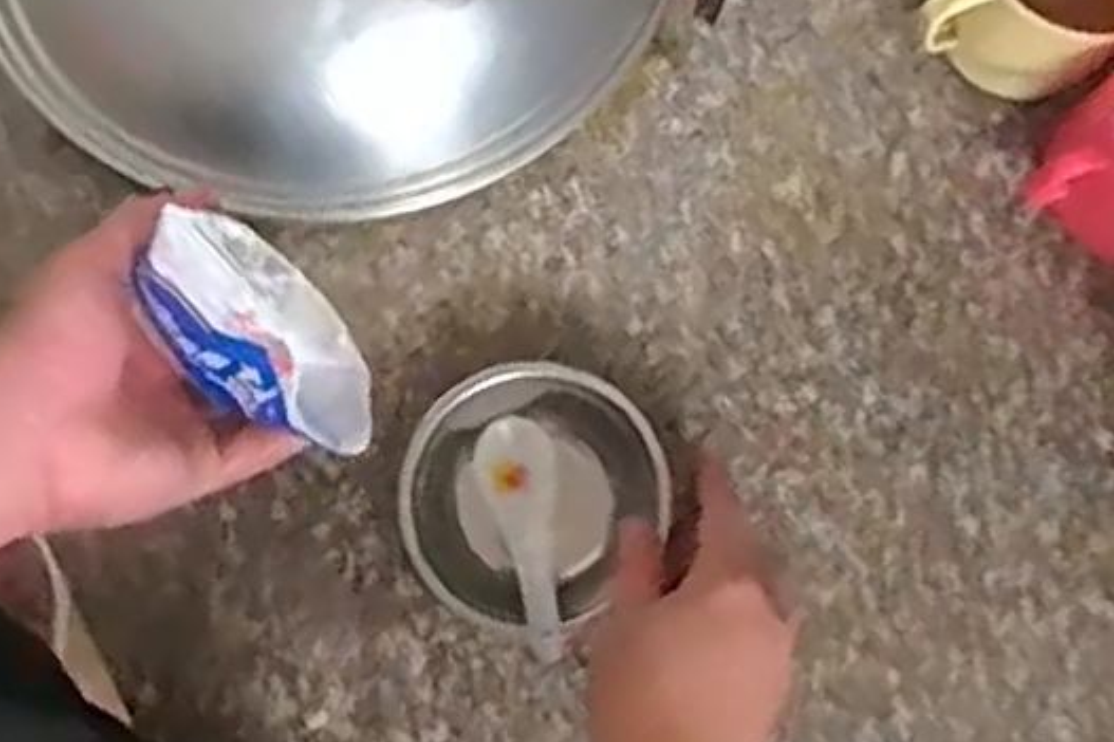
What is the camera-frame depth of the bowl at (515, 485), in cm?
64.2
